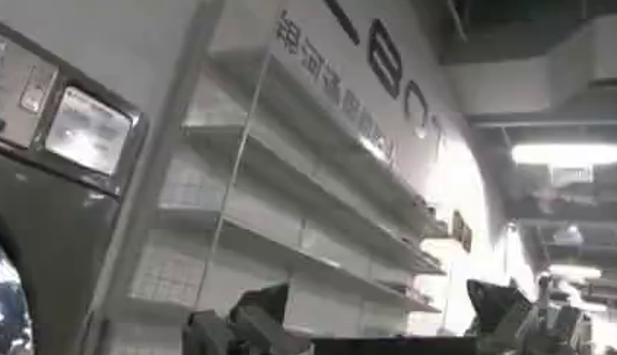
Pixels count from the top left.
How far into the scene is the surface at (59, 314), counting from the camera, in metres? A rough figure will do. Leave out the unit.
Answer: 0.6
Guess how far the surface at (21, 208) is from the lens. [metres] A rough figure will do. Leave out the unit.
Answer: 0.6
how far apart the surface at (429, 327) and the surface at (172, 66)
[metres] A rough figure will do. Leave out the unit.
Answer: 3.7
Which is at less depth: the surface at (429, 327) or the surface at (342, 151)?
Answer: surface at (342, 151)
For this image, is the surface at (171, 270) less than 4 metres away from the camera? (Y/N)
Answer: Y
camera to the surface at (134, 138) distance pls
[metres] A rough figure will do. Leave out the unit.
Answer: 0.7
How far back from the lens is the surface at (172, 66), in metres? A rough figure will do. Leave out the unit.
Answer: 1.9
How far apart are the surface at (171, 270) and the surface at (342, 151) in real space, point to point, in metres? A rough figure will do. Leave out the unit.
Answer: 1.2
